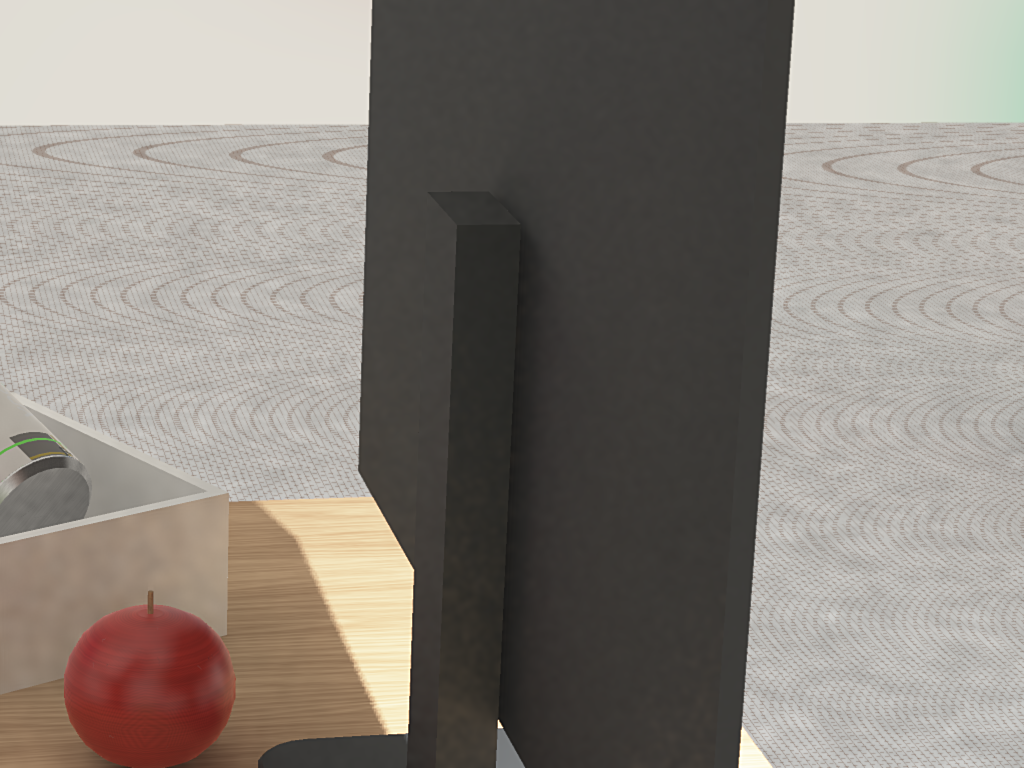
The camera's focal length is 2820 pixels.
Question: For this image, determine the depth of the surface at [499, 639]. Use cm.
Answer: 112 centimetres

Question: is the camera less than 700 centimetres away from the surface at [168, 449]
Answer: yes

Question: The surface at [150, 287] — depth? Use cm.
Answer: 461 centimetres

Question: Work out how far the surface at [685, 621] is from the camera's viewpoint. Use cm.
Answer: 88 centimetres

